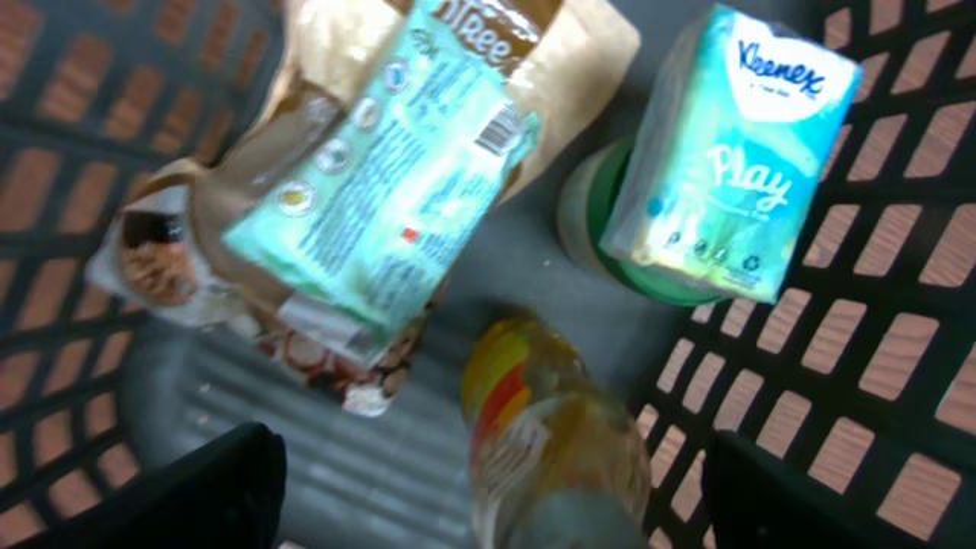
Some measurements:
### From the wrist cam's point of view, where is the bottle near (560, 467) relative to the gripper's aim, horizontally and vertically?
right by 0.018 meters; down by 0.020 meters

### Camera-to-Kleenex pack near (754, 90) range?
roughly 0.136 meters

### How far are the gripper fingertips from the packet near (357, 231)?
roughly 0.110 meters

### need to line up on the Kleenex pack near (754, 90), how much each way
right by 0.074 meters; up by 0.058 meters

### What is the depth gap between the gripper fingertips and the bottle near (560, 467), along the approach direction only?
roughly 0.014 meters

